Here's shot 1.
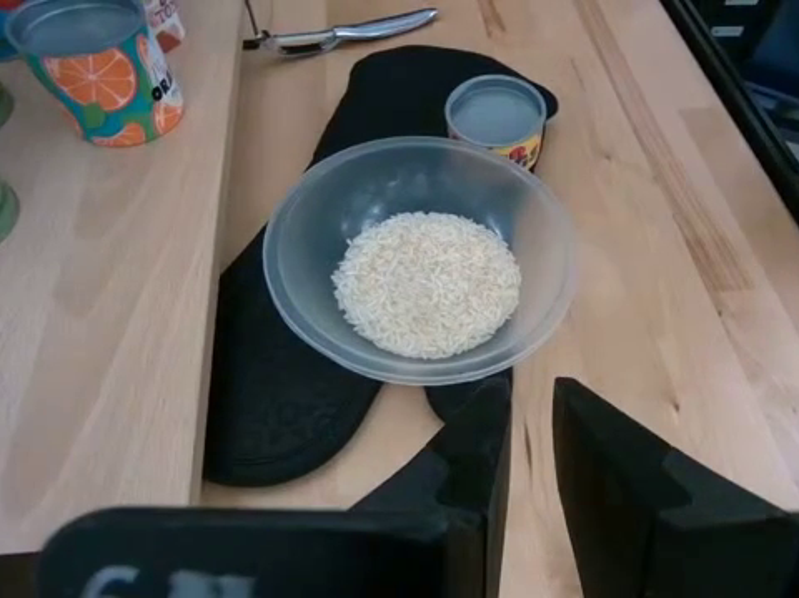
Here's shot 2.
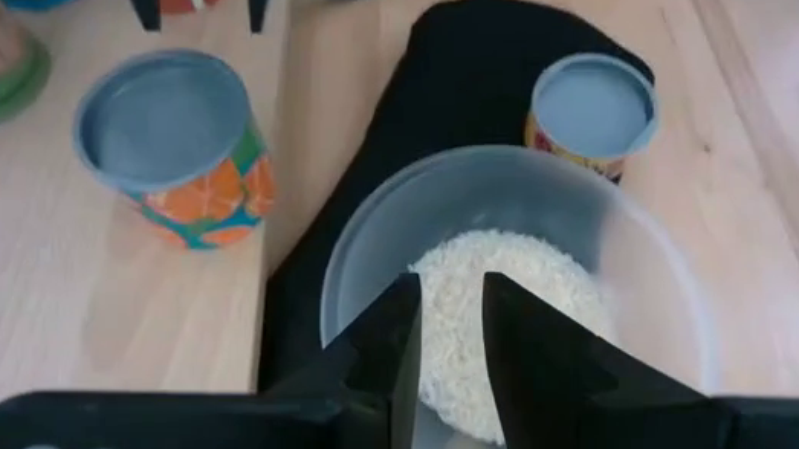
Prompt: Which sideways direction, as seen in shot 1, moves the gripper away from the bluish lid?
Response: right

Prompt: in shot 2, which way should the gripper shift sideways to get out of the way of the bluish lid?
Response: left

